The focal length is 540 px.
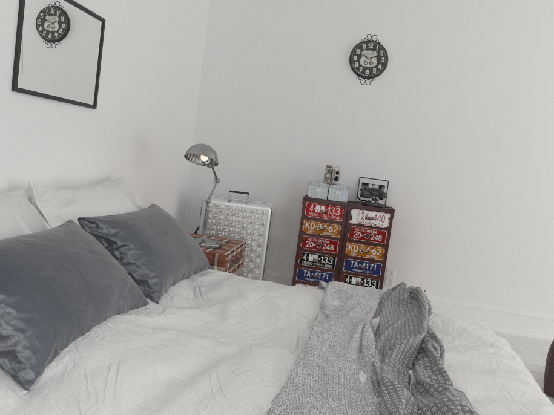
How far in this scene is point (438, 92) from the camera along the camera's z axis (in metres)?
4.49

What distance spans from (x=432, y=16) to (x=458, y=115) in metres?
0.86

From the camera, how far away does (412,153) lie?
15.0 feet

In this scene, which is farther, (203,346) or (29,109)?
(29,109)

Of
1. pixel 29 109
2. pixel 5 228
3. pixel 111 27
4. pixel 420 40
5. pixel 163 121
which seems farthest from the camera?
pixel 420 40

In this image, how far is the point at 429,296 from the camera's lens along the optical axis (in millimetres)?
4629

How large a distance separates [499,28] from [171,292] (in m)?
3.55

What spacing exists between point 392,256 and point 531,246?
1166mm

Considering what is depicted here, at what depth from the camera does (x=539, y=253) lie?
176 inches

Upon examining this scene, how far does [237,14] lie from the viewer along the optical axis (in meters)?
4.68

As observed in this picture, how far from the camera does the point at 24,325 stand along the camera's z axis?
4.85 feet

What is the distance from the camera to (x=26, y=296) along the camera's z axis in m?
1.53

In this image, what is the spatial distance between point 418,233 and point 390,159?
69 centimetres

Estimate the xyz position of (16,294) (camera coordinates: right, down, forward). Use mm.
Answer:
(-724, 241, 1511)

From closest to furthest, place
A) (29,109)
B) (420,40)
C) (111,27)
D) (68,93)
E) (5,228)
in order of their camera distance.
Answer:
(5,228), (29,109), (68,93), (111,27), (420,40)

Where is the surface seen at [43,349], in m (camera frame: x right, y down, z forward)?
(-0.63, 0.39, 1.48)

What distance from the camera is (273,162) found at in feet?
15.5

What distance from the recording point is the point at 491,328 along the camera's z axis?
456cm

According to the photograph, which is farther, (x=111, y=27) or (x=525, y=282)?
(x=525, y=282)

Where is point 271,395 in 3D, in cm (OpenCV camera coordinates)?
(-2, 54, 156)

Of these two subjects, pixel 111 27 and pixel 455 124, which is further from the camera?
pixel 455 124

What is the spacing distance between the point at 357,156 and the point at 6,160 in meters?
2.98

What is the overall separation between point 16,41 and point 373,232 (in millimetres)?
2974
